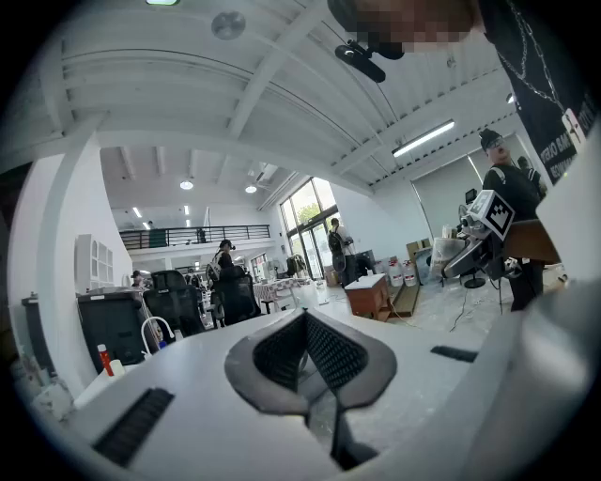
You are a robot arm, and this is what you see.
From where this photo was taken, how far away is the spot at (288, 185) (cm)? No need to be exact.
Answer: The camera is 651 cm from the spot at (288, 185).
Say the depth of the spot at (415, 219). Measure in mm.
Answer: Depth: 3222 mm.
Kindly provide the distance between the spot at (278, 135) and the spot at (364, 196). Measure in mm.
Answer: approx 3489 mm
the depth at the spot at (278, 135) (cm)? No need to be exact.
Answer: About 161 cm from the camera.
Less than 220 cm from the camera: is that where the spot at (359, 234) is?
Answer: no
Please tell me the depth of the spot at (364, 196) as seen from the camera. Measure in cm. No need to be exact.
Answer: Approximately 421 cm.
